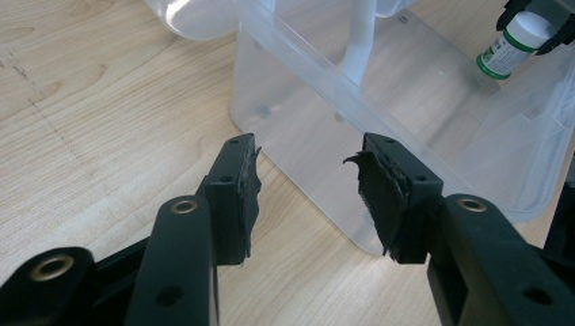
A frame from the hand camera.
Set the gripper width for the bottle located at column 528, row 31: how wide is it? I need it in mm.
Looks like 32mm.
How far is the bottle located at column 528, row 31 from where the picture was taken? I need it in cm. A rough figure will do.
It's about 28cm away.
